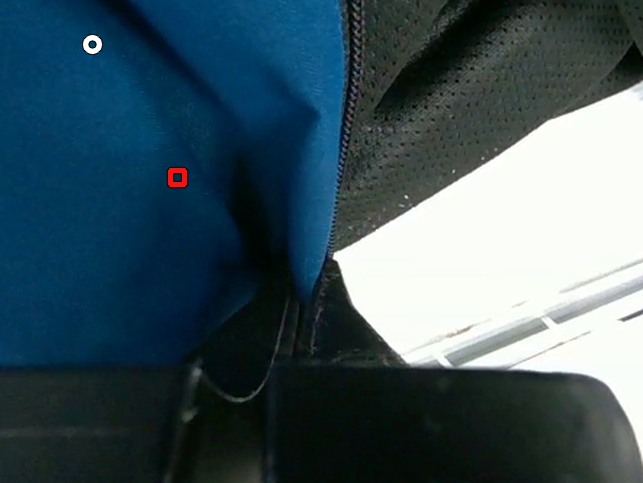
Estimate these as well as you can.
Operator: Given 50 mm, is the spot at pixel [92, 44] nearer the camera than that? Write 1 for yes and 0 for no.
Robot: 0
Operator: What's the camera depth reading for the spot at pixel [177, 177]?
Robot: The z-distance from the camera to the spot at pixel [177, 177] is 128 mm.
